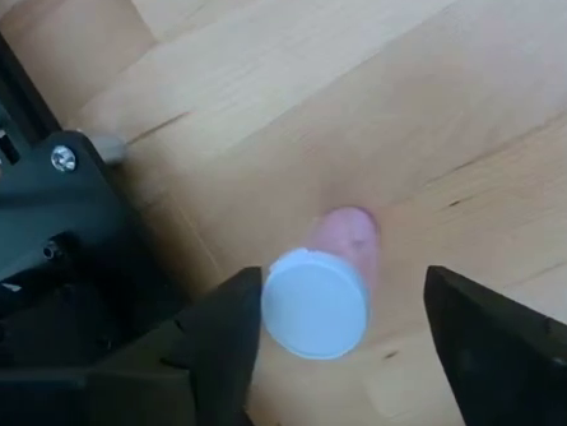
Which object lies further away from the lens, the white cap at (316, 305) or the spot at (29, 359)? -> spot at (29, 359)
Estimate depth: the spot at (219, 147). Answer in millimeters. Leave out the unit. -> 162
If I'm looking through this camera, how far away is the spot at (279, 100)? Answer in millimeters. Leave out the unit. -> 150
